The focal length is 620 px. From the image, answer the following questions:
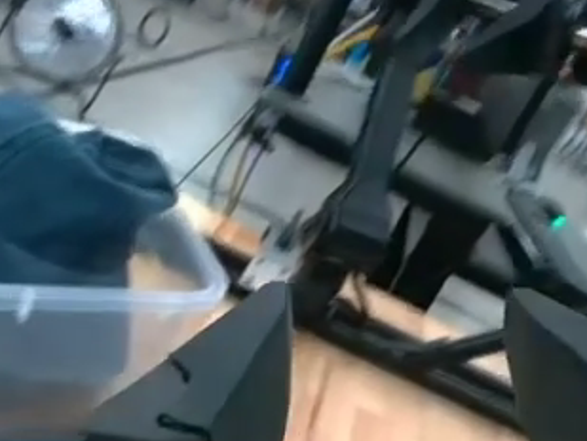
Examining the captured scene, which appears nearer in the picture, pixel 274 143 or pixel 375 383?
pixel 375 383

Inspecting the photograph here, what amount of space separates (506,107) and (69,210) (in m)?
0.73

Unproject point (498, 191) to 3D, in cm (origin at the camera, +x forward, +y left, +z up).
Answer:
(111.6, -38.3, 5.5)

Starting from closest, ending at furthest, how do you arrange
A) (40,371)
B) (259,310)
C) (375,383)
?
(259,310) → (40,371) → (375,383)

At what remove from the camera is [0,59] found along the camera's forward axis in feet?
10.84

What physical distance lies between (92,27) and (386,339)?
2964mm

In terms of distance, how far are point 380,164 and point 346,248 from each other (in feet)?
0.33

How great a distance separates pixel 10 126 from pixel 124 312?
0.15 meters

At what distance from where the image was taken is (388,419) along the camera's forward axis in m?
0.64

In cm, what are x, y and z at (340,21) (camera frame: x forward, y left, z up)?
(91.1, -7.3, 29.7)

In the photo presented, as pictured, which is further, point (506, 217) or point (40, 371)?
point (506, 217)

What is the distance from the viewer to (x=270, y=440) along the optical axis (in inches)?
3.47

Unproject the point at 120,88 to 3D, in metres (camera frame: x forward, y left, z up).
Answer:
(3.706, 1.006, 0.779)

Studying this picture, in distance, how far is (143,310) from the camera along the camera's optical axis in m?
0.40

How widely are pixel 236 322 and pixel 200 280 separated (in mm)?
377

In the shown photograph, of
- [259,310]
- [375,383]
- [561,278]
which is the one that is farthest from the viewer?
[561,278]

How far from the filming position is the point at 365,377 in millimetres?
688

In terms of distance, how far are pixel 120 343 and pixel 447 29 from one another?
1.016 feet

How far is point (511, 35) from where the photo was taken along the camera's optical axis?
14.53 inches

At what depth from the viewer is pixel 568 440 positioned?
7.9 centimetres

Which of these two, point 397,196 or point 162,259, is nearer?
point 162,259

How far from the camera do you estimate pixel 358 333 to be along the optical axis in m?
0.72

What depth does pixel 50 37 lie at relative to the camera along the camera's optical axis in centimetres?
323.0
